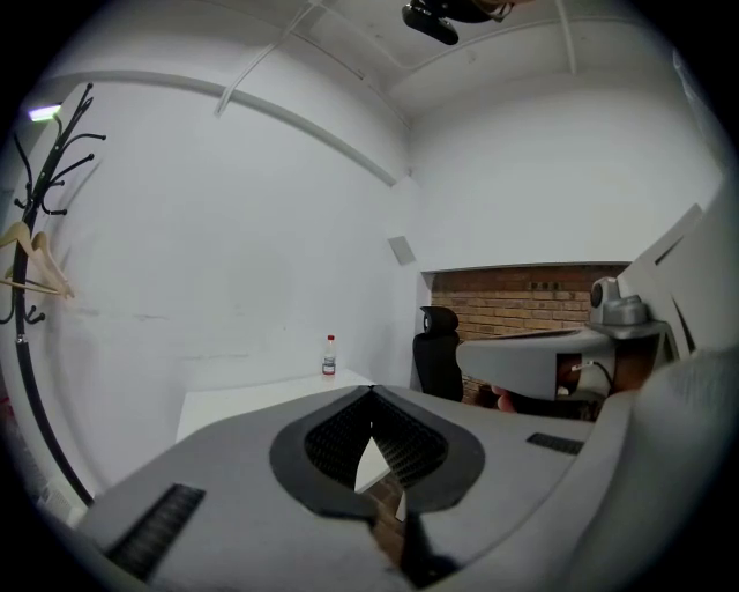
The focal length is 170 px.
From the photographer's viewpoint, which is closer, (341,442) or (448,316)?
(341,442)

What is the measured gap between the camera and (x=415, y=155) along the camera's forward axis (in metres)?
1.440

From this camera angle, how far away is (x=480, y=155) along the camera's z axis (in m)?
0.991

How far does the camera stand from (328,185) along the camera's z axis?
36.45 inches

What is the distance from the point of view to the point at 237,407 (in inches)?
17.98

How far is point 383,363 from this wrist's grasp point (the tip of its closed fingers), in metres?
1.221

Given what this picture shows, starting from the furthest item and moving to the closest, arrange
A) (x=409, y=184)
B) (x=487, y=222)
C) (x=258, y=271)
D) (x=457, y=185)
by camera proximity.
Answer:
(x=409, y=184), (x=457, y=185), (x=487, y=222), (x=258, y=271)

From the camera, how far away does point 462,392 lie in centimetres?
96.9

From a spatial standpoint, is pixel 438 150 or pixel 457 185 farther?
pixel 438 150

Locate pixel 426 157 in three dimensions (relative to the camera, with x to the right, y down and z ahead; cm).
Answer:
(51.9, -126.8, 134.4)

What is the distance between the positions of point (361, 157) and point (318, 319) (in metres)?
1.141

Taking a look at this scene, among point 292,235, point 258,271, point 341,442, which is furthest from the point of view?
point 292,235

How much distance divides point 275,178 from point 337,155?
1.655 ft

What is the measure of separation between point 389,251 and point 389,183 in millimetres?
611

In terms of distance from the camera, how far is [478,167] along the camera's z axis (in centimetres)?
100.9

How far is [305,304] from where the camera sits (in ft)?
2.738

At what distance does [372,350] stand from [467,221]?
1.116m

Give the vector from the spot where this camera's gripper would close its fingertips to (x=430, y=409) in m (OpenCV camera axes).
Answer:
(0.019, 0.000, -0.041)

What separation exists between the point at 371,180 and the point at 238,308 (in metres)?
1.212

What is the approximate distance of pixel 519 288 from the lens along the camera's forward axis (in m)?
0.937

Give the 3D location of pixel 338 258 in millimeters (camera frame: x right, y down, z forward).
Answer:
(-184, -202, 980)

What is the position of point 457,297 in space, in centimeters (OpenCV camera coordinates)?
(65.9, 3.2, 124.2)

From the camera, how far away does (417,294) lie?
4.193 feet

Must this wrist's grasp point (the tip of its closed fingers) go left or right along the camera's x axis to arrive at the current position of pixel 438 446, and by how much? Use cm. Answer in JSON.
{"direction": "right", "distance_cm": 1.7}

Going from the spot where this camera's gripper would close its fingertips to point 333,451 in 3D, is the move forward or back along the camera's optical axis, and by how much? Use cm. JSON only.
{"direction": "back", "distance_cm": 4.7}

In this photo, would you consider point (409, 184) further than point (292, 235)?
Yes

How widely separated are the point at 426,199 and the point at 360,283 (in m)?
0.929
